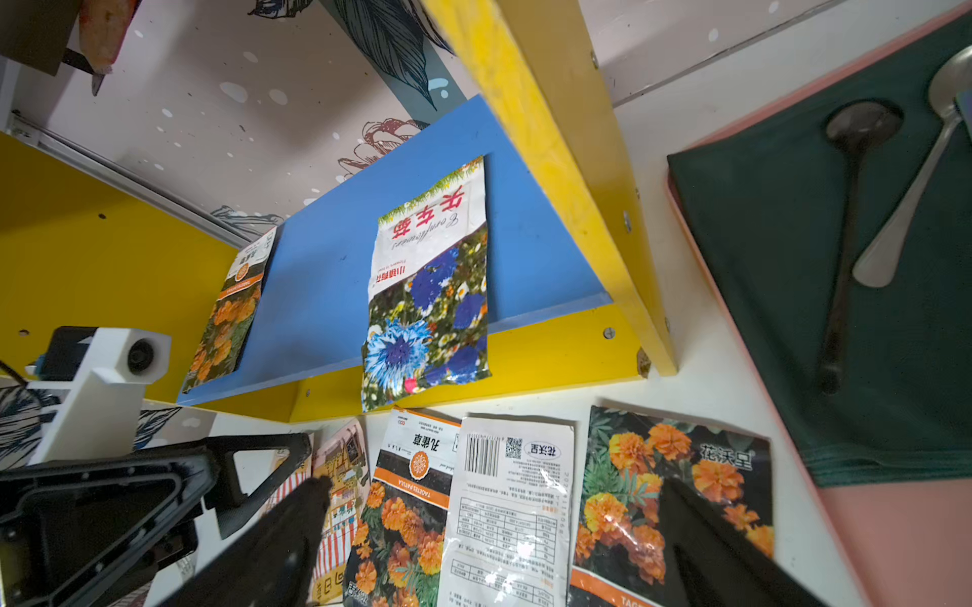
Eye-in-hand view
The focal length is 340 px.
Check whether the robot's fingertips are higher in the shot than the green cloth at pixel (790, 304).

No.

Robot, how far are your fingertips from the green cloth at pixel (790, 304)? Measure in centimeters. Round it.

The fingertips are 25 cm from the green cloth at pixel (790, 304).

